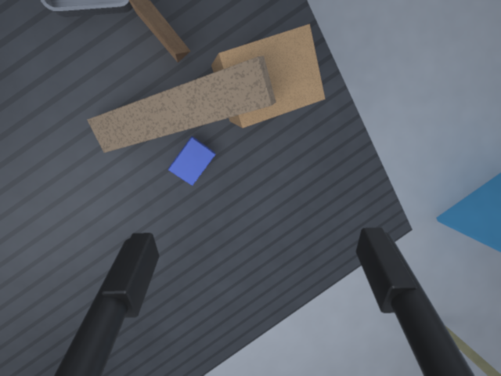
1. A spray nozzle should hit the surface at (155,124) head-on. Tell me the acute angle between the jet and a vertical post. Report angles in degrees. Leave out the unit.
32
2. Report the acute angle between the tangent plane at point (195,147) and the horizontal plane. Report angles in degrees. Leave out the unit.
1
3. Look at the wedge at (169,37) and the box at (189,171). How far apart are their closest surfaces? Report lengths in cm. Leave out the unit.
9
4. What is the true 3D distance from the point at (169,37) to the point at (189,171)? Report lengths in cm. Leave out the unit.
15
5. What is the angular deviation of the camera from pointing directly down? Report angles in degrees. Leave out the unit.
21
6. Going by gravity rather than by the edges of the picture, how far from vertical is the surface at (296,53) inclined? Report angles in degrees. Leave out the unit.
90
